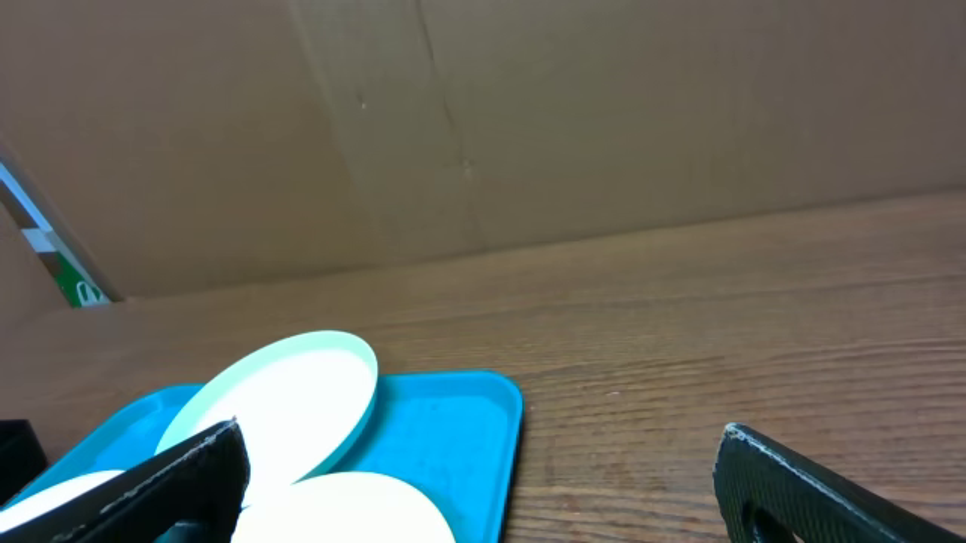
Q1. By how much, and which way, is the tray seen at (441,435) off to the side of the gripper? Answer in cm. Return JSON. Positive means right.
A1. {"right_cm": -2.9}

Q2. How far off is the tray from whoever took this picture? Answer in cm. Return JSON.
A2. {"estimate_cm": 36.5}

